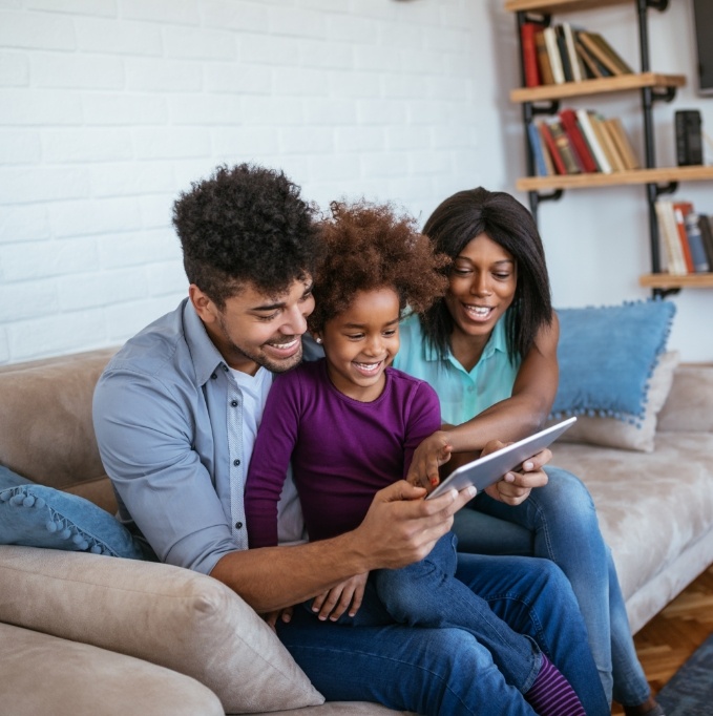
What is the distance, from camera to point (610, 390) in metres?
2.66

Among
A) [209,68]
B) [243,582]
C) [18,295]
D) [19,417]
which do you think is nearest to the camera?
[243,582]

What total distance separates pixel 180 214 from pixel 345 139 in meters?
1.80

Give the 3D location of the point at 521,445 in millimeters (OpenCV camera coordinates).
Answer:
(228, 121, 1417)

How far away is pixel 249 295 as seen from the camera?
1.50 meters

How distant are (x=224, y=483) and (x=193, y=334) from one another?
9.5 inches

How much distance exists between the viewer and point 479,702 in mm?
1427

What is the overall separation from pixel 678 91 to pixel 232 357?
2704 millimetres

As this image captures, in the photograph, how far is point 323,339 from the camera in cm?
170

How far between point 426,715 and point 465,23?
114 inches

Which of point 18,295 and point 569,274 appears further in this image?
point 569,274

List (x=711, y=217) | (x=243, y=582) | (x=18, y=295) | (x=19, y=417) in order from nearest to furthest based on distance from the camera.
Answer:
(x=243, y=582), (x=19, y=417), (x=18, y=295), (x=711, y=217)

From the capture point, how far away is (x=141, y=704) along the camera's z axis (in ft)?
3.91

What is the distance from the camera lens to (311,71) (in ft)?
10.2

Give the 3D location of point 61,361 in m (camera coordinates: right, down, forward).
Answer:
(-0.59, 0.01, 2.04)

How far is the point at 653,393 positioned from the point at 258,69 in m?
1.43

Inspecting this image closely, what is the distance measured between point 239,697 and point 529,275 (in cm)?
104

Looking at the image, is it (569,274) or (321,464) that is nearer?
(321,464)

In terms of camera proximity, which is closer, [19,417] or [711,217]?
[19,417]

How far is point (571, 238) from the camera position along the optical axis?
162 inches

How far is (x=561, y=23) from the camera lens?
12.8ft

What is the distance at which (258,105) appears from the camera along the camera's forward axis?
2953 mm

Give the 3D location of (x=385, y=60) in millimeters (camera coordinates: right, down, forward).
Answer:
(97, -985, 3395)
